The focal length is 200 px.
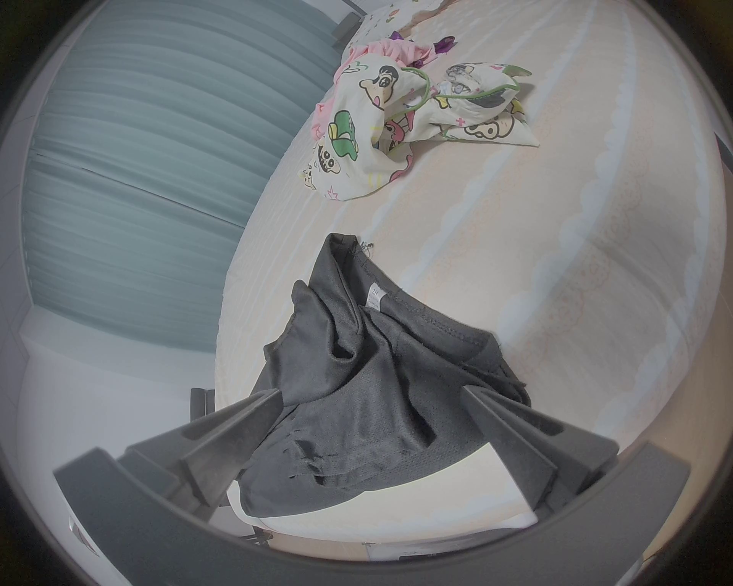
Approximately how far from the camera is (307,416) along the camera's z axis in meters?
0.173

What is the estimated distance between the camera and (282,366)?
23.6 cm

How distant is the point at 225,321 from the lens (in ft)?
2.430

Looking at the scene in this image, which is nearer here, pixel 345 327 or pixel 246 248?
pixel 345 327

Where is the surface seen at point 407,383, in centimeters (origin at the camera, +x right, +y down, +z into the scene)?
(2.6, 5.7, 11.7)

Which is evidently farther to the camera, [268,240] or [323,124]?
[268,240]

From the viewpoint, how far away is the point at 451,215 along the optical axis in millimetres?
139

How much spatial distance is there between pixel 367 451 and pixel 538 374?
0.115 metres

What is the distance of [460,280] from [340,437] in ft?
0.482

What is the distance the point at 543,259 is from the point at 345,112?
196 mm

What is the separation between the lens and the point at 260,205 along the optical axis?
2.931 ft

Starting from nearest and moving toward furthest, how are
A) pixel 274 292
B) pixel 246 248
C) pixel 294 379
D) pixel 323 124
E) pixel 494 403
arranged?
1. pixel 494 403
2. pixel 294 379
3. pixel 323 124
4. pixel 274 292
5. pixel 246 248

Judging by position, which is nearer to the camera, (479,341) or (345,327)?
(479,341)

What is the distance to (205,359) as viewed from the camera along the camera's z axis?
75.60 inches

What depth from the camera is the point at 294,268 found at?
31.5 centimetres

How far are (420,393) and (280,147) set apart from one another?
1655 millimetres

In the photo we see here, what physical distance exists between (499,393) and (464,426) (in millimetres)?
26

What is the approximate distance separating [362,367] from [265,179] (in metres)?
1.611

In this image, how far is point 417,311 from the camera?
5.37 inches

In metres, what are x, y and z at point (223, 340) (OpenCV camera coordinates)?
(-0.574, 0.189, 0.685)

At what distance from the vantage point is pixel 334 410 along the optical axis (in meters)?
0.150

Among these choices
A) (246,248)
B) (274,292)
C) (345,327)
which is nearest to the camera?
(345,327)

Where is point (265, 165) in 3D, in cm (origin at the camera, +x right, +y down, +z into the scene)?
(-73.0, -93.1, 118.6)
